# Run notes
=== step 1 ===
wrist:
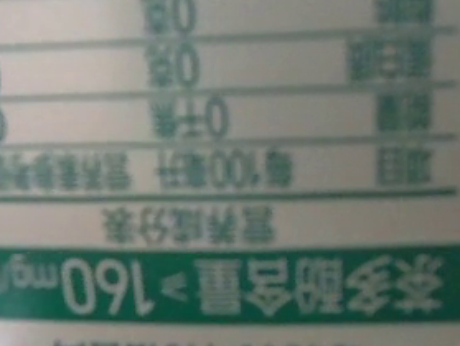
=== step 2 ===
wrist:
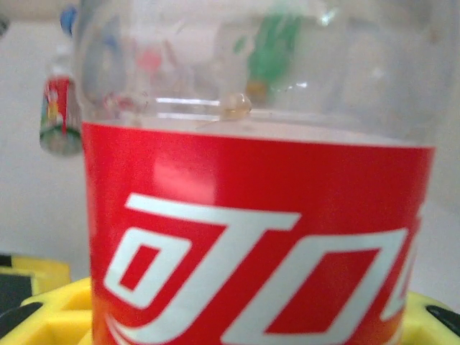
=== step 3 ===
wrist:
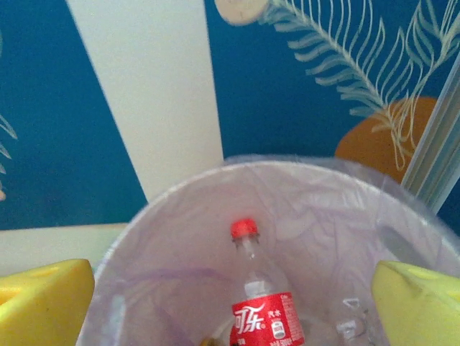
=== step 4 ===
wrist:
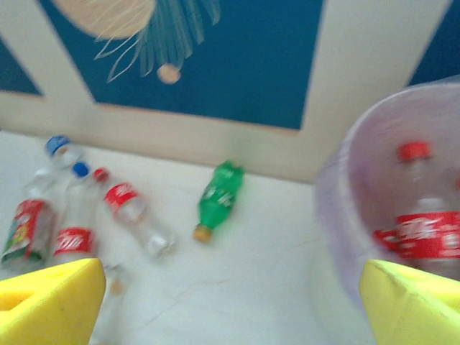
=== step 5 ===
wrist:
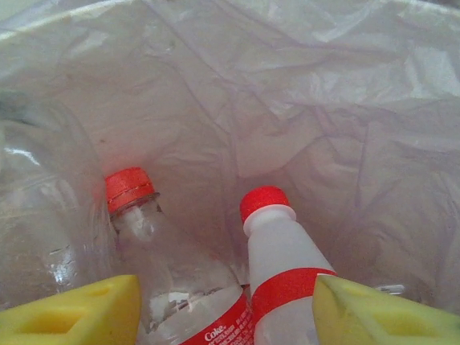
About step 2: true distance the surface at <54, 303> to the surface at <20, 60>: 72.1 cm
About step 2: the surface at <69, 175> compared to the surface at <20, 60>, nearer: the surface at <69, 175>
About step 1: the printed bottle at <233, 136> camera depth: 5.2 cm
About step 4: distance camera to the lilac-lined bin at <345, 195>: 21.3 cm
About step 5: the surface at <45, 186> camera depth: 12.8 cm
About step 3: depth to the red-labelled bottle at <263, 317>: 25.3 cm
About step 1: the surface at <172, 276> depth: 5.3 cm
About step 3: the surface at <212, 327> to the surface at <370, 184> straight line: 30.3 cm
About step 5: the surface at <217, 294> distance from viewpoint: 14.0 cm
